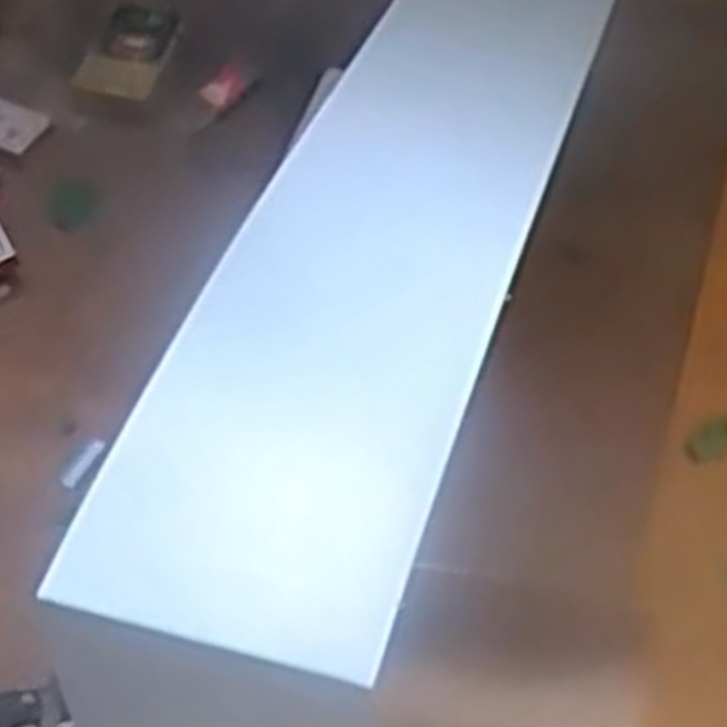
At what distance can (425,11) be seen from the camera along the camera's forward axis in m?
0.81

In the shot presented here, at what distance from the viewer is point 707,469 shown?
769 millimetres

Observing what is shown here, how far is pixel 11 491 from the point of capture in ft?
2.55

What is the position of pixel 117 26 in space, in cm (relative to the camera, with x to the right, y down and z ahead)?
(-17.9, -24.2, 101.2)

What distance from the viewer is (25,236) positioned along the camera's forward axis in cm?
87.4

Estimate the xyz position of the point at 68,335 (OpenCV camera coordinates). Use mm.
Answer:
(-182, -17, 843)

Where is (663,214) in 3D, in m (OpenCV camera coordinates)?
(0.192, -0.095, 0.883)

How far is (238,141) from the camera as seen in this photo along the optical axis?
3.145ft

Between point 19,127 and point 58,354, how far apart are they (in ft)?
0.62

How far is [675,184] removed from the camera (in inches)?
35.32

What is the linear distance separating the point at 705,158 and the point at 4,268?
458 mm

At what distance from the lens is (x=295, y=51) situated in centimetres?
96.0

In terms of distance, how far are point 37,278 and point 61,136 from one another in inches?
6.23

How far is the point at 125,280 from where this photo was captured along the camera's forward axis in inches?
34.00

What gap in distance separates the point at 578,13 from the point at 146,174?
318mm

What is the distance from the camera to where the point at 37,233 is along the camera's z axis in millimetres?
873
